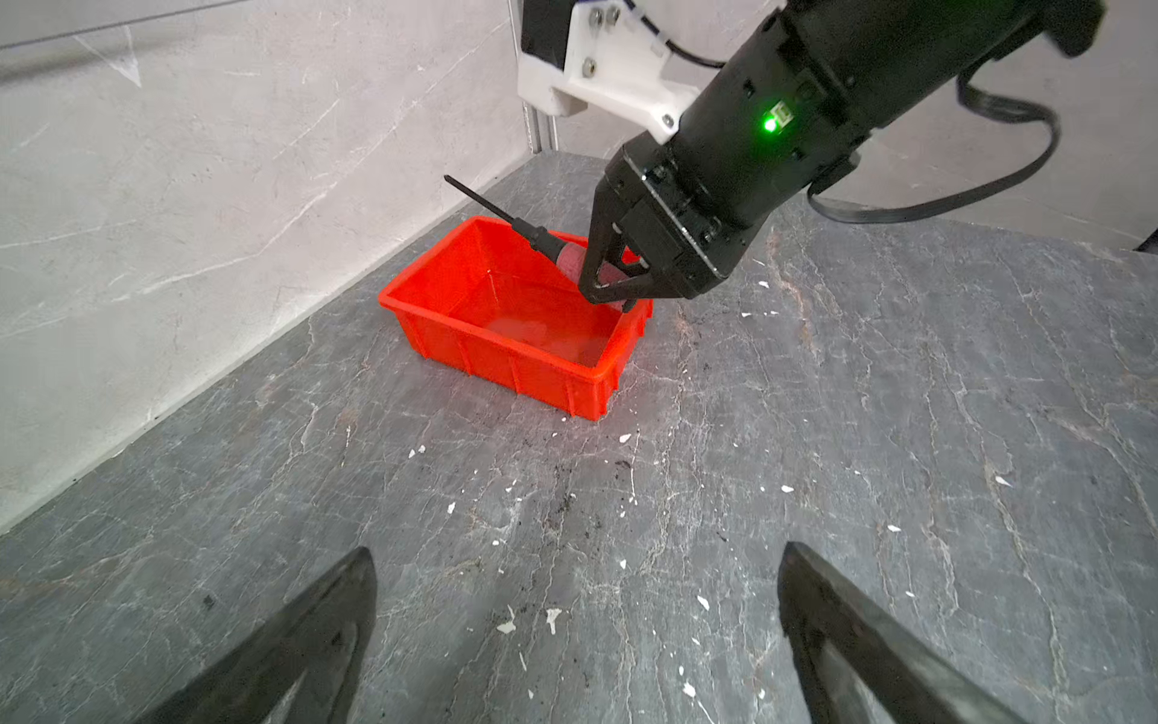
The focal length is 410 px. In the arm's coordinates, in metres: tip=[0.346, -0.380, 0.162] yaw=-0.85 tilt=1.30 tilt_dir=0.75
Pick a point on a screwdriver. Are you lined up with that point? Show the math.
Screwdriver: pixel (564, 252)
Where the gripper would land, going straight down: (607, 706)
Gap right in the picture ≈ -0.007 m
Gap up in the picture ≈ 0.175 m
Picture right, in the arm's axes = (cos(yaw), sin(yaw)) = (cos(-0.85), sin(-0.85)) = (0.660, -0.751)
Picture up, in the arm's axes = (-sin(yaw), cos(yaw)) = (0.751, 0.660)
Move = gap right · picture right + gap up · picture up = -0.007 · (0.660, -0.751) + 0.175 · (0.751, 0.660) = (0.127, 0.121) m
New position = tip + move = (0.346, -0.380) + (0.127, 0.121) = (0.473, -0.259) m
Length of the move = √(0.127² + 0.121²) = 0.175 m
Lined up (within 0.02 m)? 0.175 ≥ 0.02, so no
